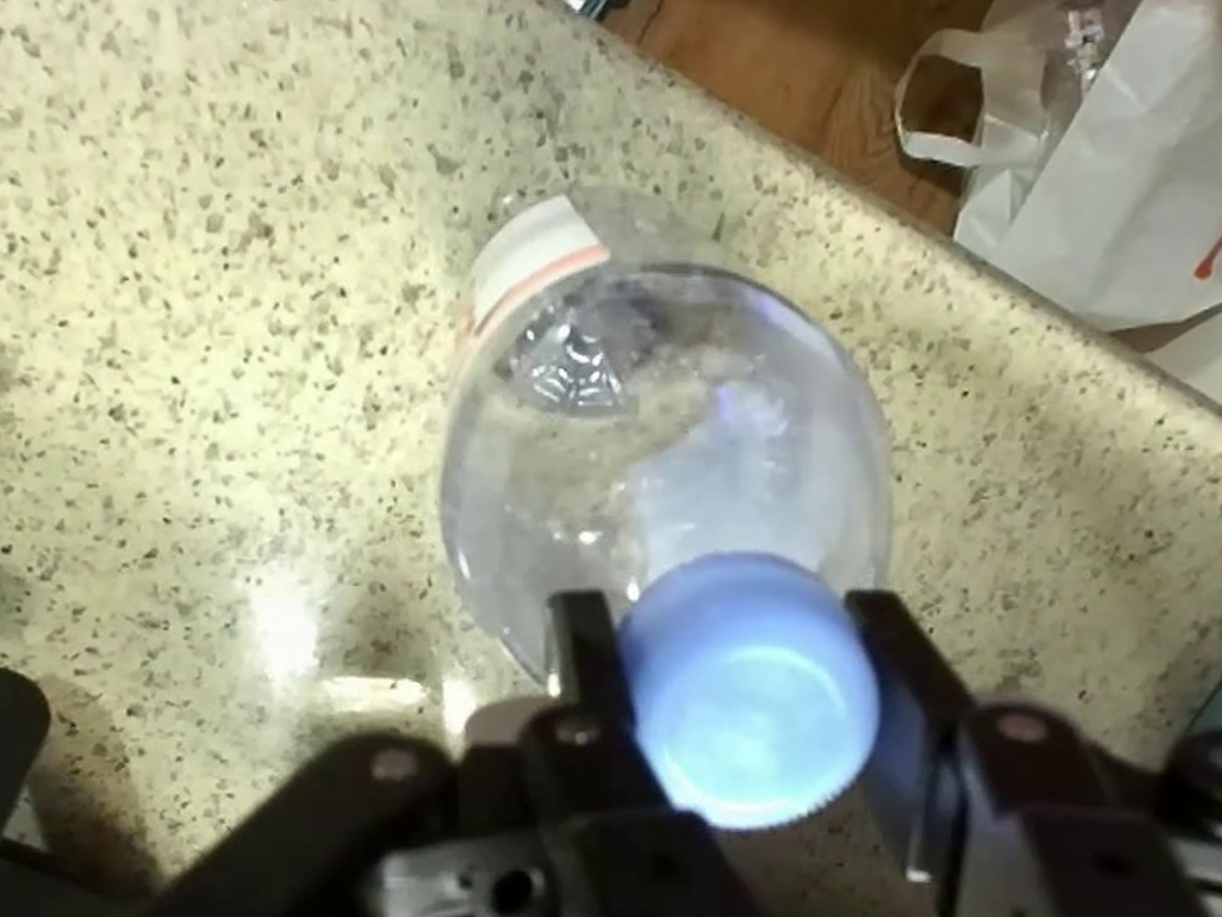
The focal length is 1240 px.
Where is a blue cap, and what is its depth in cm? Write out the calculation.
Position in the image: (754, 691)
Edge pixels: (725, 553), (779, 823)
Span in pixels = √((779 - 725)² + (823 - 553)²) = 275 px
Actual span ≈ 3.4 cm
Distance = focal length · actual span / span in pixels = 1240 · 3.4 / 275 = 15.3 cm
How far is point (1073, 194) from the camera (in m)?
1.019
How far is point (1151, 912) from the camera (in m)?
0.092
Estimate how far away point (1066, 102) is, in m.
1.047
